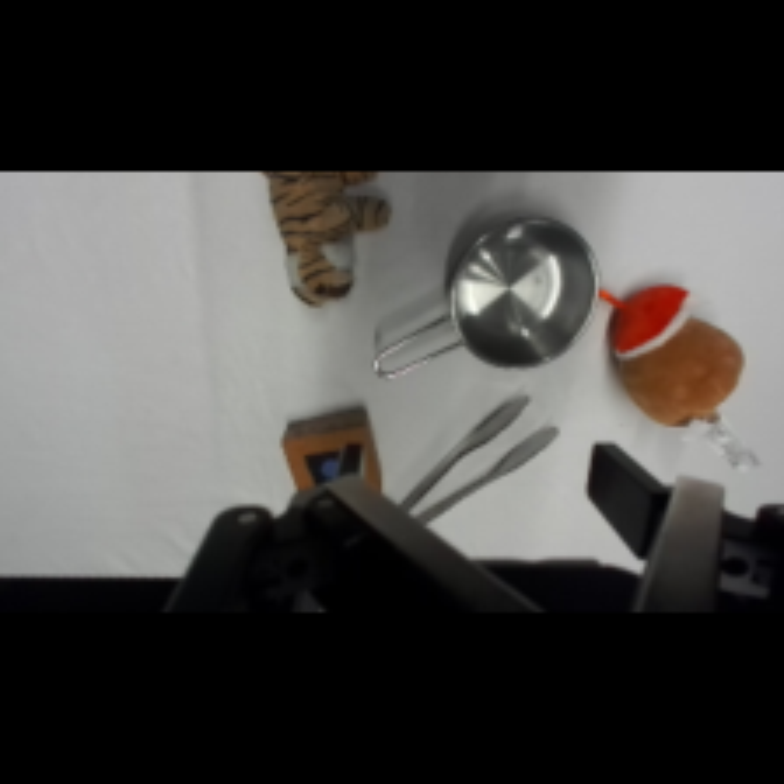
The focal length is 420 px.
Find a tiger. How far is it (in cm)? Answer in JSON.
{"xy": [320, 229], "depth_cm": 34.0}
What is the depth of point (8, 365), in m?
0.434
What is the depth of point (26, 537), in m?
0.512
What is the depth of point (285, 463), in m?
0.492
